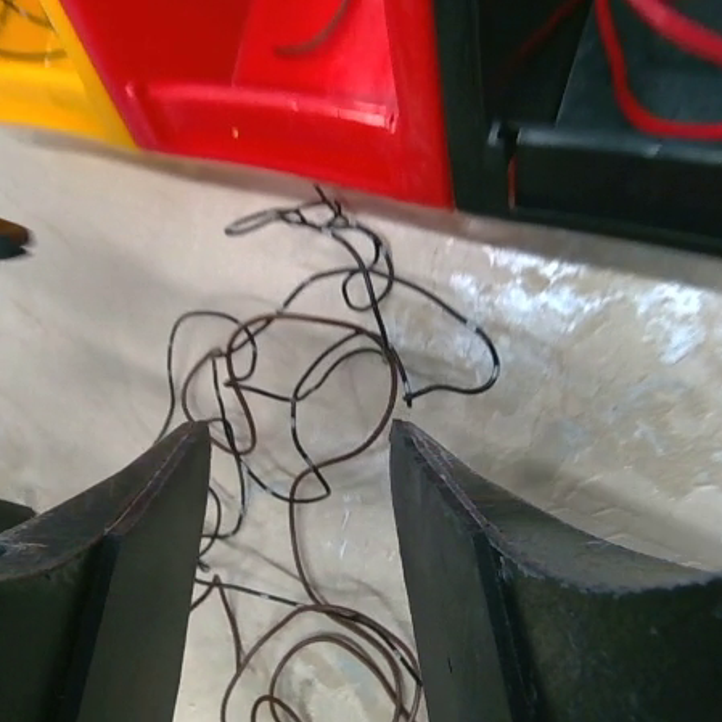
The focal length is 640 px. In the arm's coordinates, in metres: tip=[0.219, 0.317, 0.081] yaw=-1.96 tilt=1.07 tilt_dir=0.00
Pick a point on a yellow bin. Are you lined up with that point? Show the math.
Yellow bin: pixel (37, 94)
Where the gripper would land if it went straight down: (412, 427)
Gap right in the image ~ -0.131 m
Gap up in the image ~ 0.128 m
Image right, in the arm's axes = (cos(yaw), sin(yaw)) = (cos(-1.96), sin(-1.96)) = (-0.379, -0.925)
Image up, in the arm's axes = (-sin(yaw), cos(yaw)) = (0.925, -0.379)
Move = gap right * image right + gap up * image up = -0.131 * (-0.379, -0.925) + 0.128 * (0.925, -0.379) = (0.168, 0.073) m
Goal = tip + move = (0.219, 0.317) + (0.168, 0.073) = (0.387, 0.390) m
Length of the move = sqrt(0.168**2 + 0.073**2) = 0.183 m
Lined up (within 0.02 m)? 0.183 >= 0.02, so no
